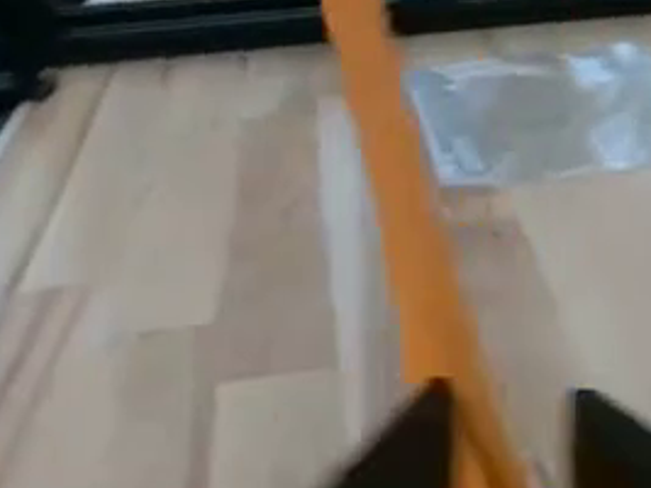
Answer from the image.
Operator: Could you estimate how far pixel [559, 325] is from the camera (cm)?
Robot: 29.1cm
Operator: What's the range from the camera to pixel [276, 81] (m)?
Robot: 0.522m
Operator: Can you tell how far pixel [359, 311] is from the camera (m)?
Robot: 0.313m
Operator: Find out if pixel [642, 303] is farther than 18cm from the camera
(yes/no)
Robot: yes
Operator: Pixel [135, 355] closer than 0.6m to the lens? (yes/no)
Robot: yes
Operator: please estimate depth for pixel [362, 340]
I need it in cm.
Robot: 29.9cm
